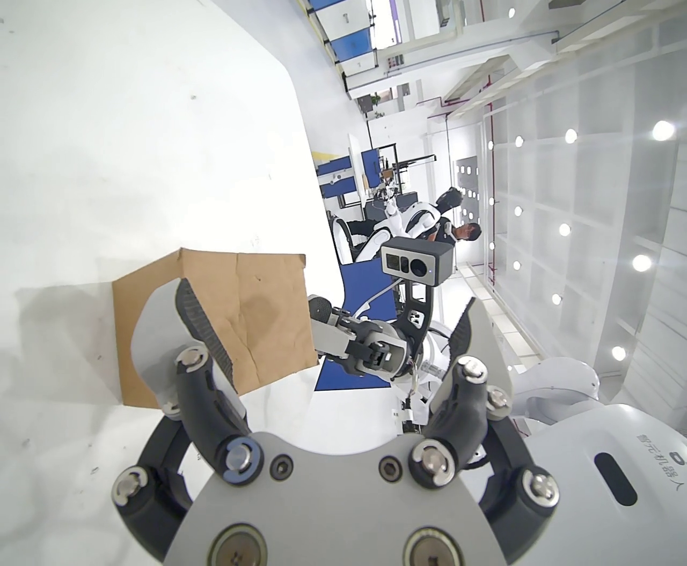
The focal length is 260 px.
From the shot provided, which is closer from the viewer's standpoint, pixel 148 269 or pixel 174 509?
pixel 174 509

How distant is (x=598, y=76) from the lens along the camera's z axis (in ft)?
10.000

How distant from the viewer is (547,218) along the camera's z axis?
471.5 centimetres

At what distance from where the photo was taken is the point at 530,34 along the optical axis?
3.571m

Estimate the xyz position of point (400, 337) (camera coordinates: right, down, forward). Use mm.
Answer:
(70, 51, 275)

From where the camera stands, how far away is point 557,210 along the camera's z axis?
14.382ft

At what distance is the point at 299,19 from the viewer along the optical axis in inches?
128.19

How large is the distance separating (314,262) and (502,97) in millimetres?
7110

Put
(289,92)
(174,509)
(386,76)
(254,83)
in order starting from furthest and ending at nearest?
(386,76) → (289,92) → (254,83) → (174,509)

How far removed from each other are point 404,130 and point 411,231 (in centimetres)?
484.3

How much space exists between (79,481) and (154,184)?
8.21 inches

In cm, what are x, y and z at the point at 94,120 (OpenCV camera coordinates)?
(-16.4, -11.6, 16.1)

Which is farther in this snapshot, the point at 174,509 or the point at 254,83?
the point at 254,83

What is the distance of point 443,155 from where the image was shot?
19.499 feet

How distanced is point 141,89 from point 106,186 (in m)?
0.103

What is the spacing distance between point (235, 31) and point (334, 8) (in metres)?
5.074

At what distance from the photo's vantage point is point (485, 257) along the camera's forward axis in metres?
6.565

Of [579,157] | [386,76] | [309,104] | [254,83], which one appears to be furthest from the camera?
[386,76]

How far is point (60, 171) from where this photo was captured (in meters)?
0.139

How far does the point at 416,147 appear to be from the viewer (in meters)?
5.979

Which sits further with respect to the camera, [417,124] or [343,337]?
[417,124]

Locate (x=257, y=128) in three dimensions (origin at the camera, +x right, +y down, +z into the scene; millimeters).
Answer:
(-121, -252, 392)

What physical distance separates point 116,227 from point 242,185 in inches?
7.47
